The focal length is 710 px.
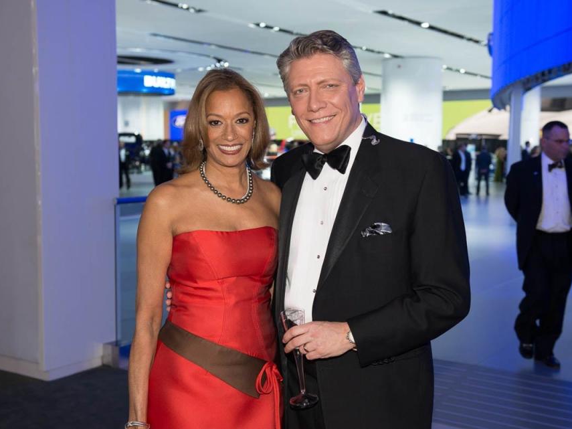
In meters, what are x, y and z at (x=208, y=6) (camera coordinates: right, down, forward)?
(-1.74, -4.66, 15.82)

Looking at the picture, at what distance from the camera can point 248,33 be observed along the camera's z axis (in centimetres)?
1989

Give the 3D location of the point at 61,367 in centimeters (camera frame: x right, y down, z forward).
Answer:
(-150, 102, 471)

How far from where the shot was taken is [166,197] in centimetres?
220

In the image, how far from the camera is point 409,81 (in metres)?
24.8

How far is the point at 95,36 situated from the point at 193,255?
3063 mm

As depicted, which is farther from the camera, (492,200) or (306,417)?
(492,200)

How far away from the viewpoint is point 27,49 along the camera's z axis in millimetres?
4463

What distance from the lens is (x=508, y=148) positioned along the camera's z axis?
1852 cm

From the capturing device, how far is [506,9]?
1233 centimetres

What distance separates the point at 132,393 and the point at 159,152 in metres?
15.2

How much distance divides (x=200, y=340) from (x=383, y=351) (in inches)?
27.7

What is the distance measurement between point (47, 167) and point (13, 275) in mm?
786

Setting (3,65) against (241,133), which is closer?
(241,133)

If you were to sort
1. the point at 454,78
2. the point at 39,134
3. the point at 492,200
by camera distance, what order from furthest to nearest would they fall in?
the point at 454,78 > the point at 492,200 > the point at 39,134

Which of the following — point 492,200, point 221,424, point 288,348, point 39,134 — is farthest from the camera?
point 492,200

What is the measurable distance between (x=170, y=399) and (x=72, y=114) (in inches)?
115

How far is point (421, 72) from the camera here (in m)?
24.8

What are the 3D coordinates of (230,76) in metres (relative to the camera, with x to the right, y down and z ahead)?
(-0.18, -0.44, 2.28)

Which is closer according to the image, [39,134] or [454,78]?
[39,134]

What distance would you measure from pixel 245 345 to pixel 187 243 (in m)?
0.37

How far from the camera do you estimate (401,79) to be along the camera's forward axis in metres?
25.0

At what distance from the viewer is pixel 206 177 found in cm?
233
